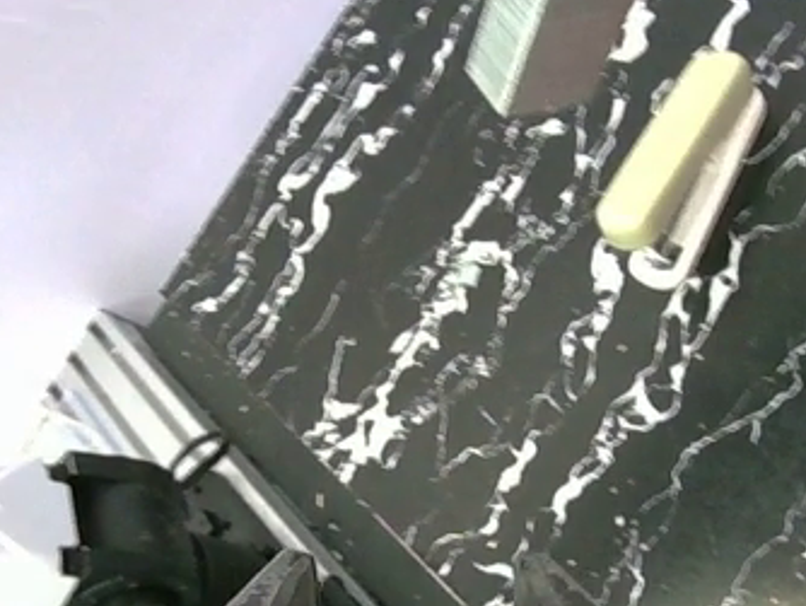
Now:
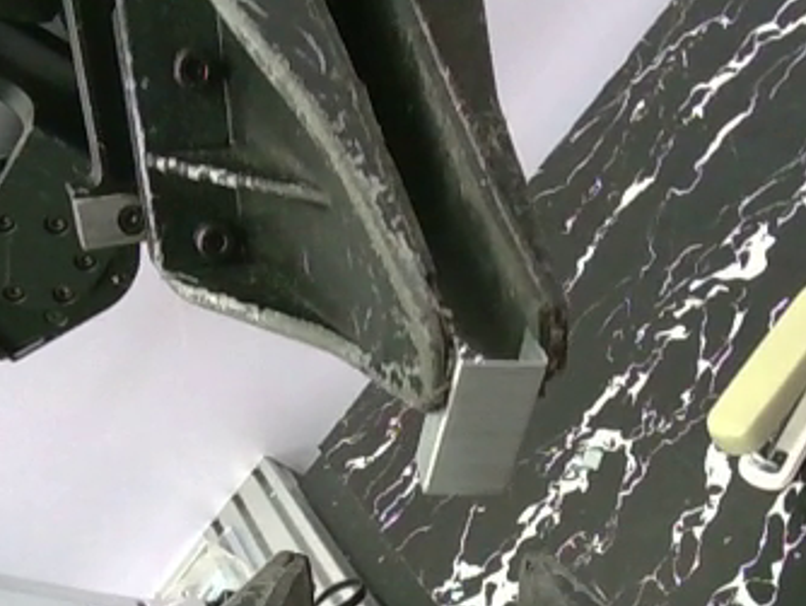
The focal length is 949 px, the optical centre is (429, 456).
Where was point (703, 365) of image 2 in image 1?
[583, 161]
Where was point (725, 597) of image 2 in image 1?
[623, 408]
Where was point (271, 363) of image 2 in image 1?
[95, 200]
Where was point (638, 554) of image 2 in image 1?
[526, 372]
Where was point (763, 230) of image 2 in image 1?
[639, 5]
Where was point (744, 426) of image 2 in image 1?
[638, 219]
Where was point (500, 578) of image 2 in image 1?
[378, 413]
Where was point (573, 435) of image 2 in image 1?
[444, 251]
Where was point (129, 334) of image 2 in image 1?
out of view
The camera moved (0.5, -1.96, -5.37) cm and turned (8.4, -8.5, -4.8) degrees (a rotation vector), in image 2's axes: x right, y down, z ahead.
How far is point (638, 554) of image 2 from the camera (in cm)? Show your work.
In image 1: (526, 372)
Lens distortion: small
Without the rotation = (526, 372) rotated by (-8.4, 8.5, 4.8) degrees = (672, 526)
Parallax in x = 672 − 638 = 34 px
Pixels from centre = 672 − 429 = 243 px
Depth = (focal length × move right − pixels from centre × move ahead) ÷ parallax = (949 × 0.5 − 243 × (-5.37)) ÷ 34 = (474.5 − (-1304.91)) ÷ 34 = 1779.41 ÷ 34 = 52.3 cm
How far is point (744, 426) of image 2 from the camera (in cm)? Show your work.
In image 1: (638, 219)
Lens distortion: small
Without the rotation = (638, 219) rotated by (-8.4, 8.5, 4.8) degrees = (799, 380)
Parallax in x = 799 − 744 = 55 px
Pixels from centre = 799 − 429 = 370 px
Depth = (focal length × move right − pixels from centre × move ahead) ÷ parallax = (949 × 0.5 − 370 × (-5.37)) ÷ 55 = (474.5 − (-1986.9)) ÷ 55 = 2461.4 ÷ 55 = 44.8 cm
